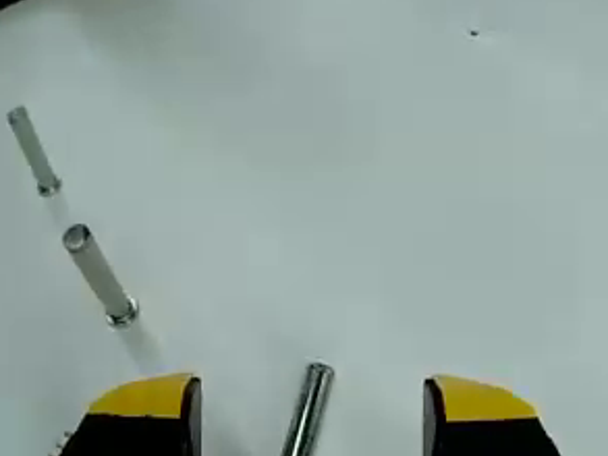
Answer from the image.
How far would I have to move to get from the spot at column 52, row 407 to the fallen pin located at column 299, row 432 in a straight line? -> 0.105m.
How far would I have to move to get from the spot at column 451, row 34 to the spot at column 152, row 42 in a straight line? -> 0.289m.
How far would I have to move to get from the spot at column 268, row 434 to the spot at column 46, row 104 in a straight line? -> 0.298m.
